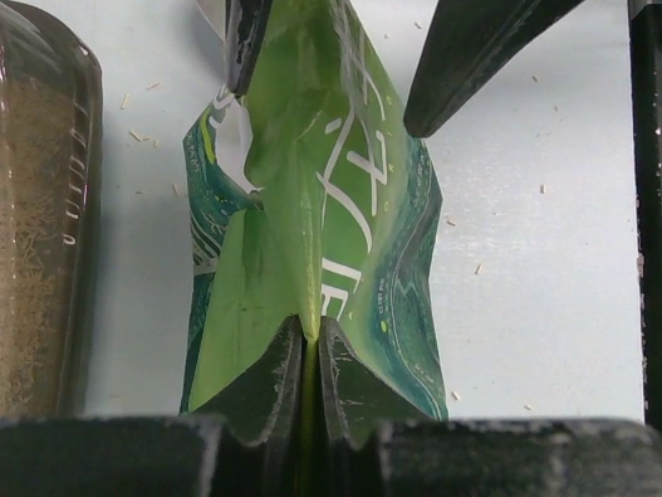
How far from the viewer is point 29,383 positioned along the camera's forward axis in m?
0.231

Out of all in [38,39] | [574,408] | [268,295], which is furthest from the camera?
[574,408]

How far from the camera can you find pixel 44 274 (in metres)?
0.242

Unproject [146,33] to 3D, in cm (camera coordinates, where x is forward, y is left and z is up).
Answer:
(35.3, 13.5, 15.7)

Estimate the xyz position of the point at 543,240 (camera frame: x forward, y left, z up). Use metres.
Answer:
(0.338, -0.146, 0.005)

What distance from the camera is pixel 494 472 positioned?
1.34 inches

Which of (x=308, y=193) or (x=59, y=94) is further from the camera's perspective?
(x=59, y=94)

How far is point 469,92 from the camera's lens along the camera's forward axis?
0.430 feet

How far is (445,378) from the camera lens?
31.9cm

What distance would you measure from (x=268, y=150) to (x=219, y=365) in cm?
7.7

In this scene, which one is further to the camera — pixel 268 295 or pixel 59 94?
pixel 59 94

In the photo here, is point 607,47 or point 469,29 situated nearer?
point 469,29

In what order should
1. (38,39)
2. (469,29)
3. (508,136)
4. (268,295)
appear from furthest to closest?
1. (508,136)
2. (38,39)
3. (268,295)
4. (469,29)

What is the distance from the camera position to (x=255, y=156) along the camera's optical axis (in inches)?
5.66

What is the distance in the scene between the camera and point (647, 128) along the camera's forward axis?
35.5cm

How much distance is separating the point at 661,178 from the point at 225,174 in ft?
1.032

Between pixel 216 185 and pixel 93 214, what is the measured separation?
117 millimetres

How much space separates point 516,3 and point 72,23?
1.160ft

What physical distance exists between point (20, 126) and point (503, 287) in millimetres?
299

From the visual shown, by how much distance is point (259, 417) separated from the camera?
0.253 ft

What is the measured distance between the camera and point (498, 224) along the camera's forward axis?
338 millimetres

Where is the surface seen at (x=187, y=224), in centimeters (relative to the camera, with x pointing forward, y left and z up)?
(32.9, 9.8, 1.6)

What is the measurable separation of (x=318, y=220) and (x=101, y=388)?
246 millimetres
